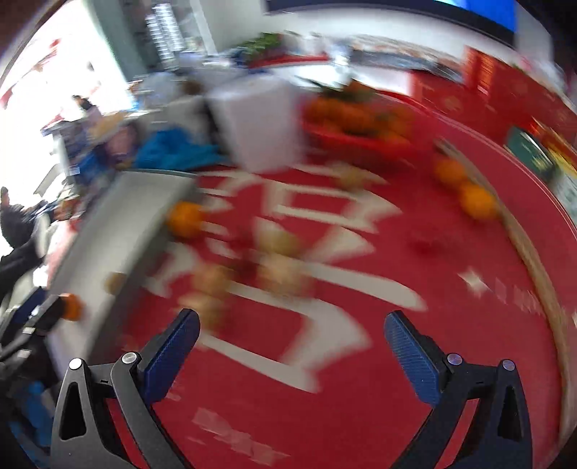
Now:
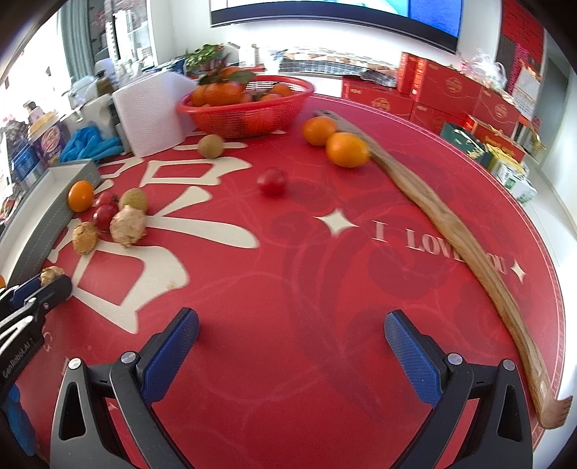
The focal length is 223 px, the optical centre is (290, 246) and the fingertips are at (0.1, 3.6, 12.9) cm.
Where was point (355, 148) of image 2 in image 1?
[488, 203]
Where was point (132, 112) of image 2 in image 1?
[244, 125]
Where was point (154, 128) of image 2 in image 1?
[269, 143]
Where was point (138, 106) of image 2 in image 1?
[251, 119]
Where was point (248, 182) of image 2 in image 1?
[398, 230]
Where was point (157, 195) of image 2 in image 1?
[297, 233]
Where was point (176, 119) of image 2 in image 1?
[296, 135]
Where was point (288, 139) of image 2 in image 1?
[418, 175]
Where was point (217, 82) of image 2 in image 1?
[337, 99]
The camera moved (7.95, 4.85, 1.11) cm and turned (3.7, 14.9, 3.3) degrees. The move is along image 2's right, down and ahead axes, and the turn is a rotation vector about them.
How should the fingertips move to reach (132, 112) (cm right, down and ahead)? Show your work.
Match in image 1: (244, 125)
Lens distortion: too large to triangulate
Depth by eye ≈ 17.3 cm
Right of the camera ≈ -18.3 cm
Down from the camera ≈ -15.4 cm
Offset = (right, down, depth) − fingertips = (-18.3, -15.4, 17.3) − (0.1, 3.6, 12.9) = (-18.4, -19.0, 4.4) cm
If I closed now, would that point be between the fingertips? no
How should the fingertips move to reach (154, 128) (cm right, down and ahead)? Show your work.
Match in image 1: (269, 143)
Lens distortion: too large to triangulate
Depth by eye ≈ 20.0 cm
Right of the camera ≈ -16.1 cm
Down from the camera ≈ -13.9 cm
Offset = (right, down, depth) − fingertips = (-16.1, -13.9, 20.0) − (0.1, 3.6, 12.9) = (-16.2, -17.5, 7.1) cm
If I closed now, would that point be between the fingertips? no
